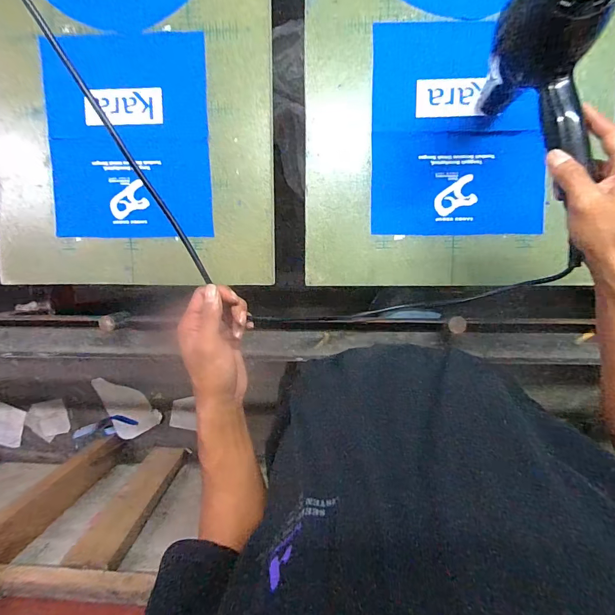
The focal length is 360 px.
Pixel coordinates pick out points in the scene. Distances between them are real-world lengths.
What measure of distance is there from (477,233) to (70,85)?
668mm

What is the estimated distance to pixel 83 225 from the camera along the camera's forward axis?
0.582m

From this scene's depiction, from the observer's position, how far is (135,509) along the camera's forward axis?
1046 millimetres

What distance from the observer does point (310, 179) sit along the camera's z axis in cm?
54.5

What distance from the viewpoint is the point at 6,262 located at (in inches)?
23.09

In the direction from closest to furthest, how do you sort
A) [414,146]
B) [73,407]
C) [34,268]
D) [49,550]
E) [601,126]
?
[601,126]
[414,146]
[34,268]
[49,550]
[73,407]

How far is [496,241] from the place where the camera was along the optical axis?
54.6 centimetres

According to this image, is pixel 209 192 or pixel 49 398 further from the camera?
pixel 49 398

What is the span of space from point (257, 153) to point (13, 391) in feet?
4.972

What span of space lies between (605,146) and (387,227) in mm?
267

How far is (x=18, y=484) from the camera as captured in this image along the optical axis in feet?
4.201

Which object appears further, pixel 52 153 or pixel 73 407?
pixel 73 407

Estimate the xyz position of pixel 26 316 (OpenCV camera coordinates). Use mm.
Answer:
(-514, 16, 660)

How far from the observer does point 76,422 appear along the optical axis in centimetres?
144.9

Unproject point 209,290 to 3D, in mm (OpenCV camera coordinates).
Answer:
(-97, -17, 360)

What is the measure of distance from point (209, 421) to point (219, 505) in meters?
0.089

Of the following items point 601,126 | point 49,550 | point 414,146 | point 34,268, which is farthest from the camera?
point 49,550

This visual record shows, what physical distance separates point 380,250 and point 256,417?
309 millimetres

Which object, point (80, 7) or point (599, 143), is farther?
point (80, 7)

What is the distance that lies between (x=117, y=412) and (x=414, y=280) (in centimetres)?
131.8

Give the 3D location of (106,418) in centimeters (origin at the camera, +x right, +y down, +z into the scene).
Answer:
(-78.9, 43.7, 141.8)

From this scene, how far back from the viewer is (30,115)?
1.859ft

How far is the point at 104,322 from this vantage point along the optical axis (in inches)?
20.57
